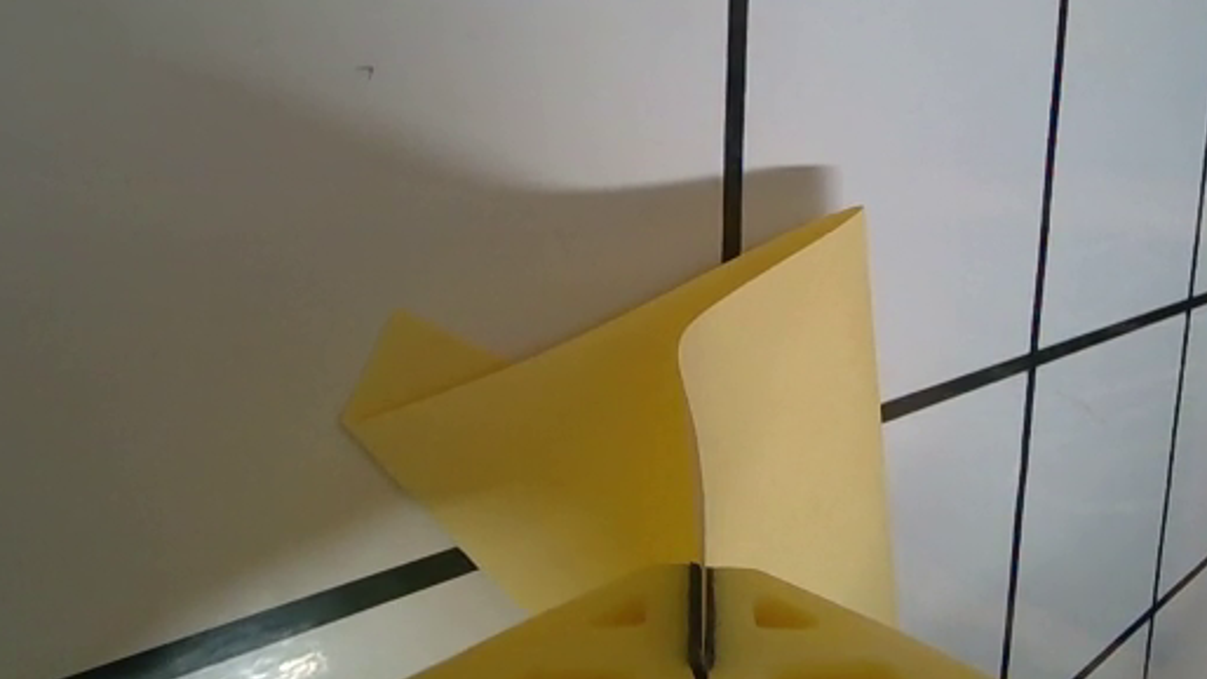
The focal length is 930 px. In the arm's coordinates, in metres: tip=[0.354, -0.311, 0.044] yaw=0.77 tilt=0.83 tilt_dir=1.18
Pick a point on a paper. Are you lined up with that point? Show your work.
Paper: pixel (644, 440)
Going straight down, the gripper lands at: (538, 529)
Error right in the picture: about 0.015 m
Error up in the picture: about 0.009 m
Picture right, in the arm's axes = (cos(yaw), sin(yaw)) = (cos(0.77), sin(0.77)) = (0.718, 0.696)
Picture up, in the arm's axes = (-sin(yaw), cos(yaw)) = (-0.696, 0.718)
Move = error right * picture right + error up * picture up = 0.015 * (0.718, 0.696) + 0.009 * (-0.696, 0.718) = (0.005, 0.017) m
New position = tip + move = (0.354, -0.311) + (0.005, 0.017) = (0.359, -0.294) m
Distance to move = sqrt(0.005^2 + 0.017^2) = 0.018 m
Lined up (within 0.02 m)? 0.018 < 0.02, so yes
